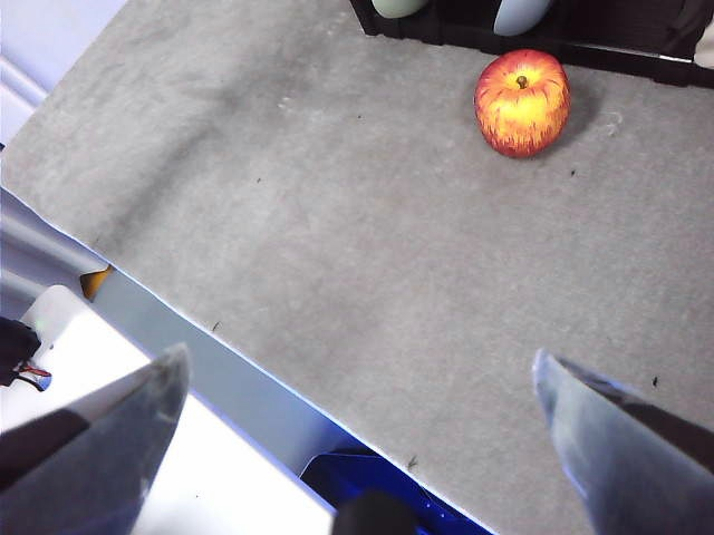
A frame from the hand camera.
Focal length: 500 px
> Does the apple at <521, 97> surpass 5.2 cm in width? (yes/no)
Yes
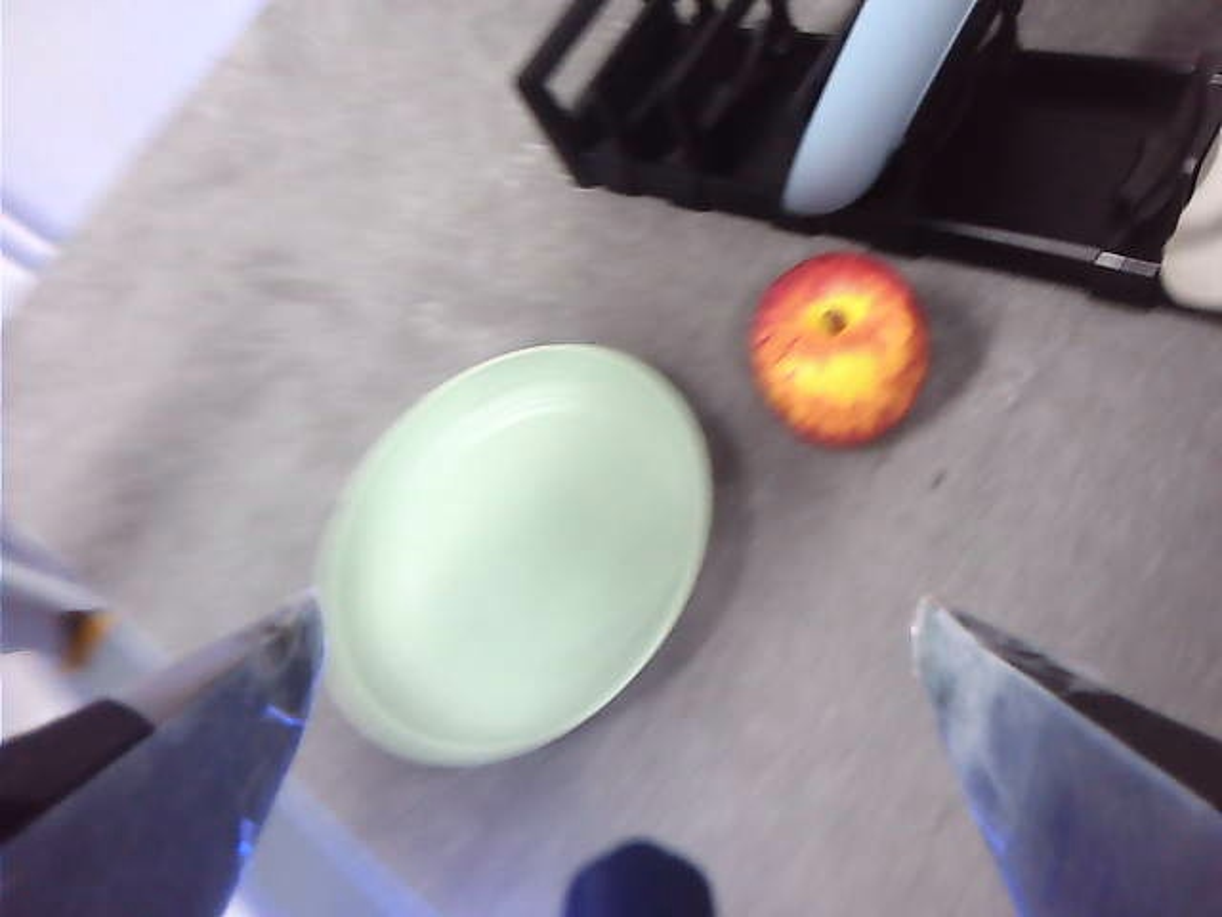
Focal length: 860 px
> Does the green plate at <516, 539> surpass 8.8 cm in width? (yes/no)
Yes
